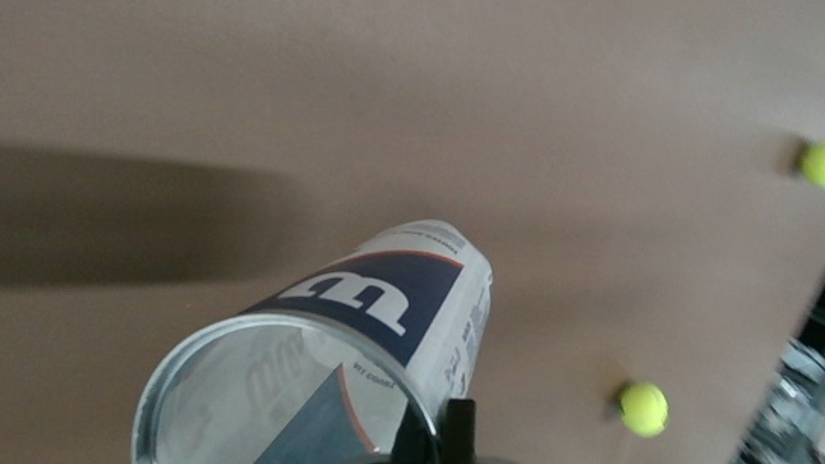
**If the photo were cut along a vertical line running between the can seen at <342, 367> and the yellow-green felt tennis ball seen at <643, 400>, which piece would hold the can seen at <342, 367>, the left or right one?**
left

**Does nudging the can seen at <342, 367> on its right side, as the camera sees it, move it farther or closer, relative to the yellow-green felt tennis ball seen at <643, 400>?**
farther

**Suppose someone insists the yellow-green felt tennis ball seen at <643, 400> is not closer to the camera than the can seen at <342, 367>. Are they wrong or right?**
right

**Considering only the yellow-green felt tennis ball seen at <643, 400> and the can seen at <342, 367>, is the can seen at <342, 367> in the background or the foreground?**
the foreground

